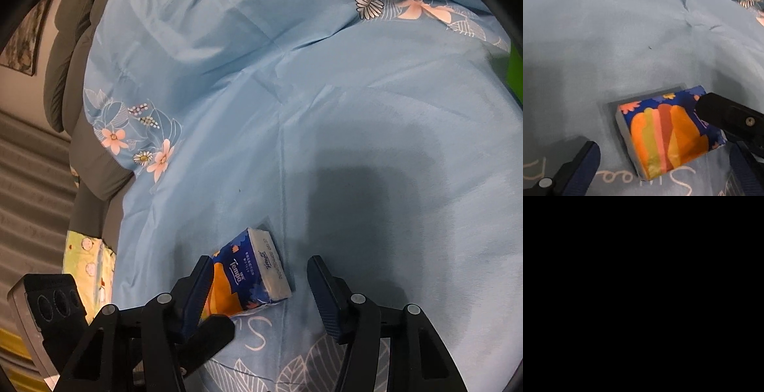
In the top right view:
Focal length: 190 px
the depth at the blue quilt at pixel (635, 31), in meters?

0.191 meters

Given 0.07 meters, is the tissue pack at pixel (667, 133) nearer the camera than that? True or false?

False

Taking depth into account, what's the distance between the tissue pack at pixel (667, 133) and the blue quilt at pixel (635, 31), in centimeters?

11.7 centimeters

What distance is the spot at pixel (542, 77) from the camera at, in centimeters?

13.8 centimeters

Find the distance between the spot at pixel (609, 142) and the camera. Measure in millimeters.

137 millimeters

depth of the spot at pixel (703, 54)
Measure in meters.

0.208 meters

